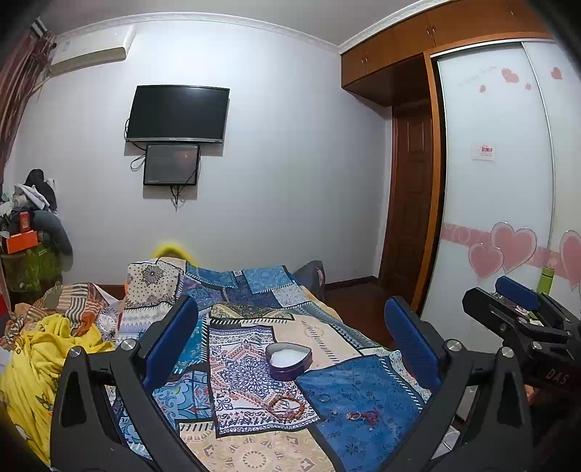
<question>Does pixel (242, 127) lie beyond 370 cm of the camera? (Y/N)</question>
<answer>N</answer>
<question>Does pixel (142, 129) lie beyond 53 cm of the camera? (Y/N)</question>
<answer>Y</answer>
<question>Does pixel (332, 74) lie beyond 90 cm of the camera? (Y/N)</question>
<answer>Y</answer>
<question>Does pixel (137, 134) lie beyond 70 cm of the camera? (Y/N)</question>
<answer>Y</answer>
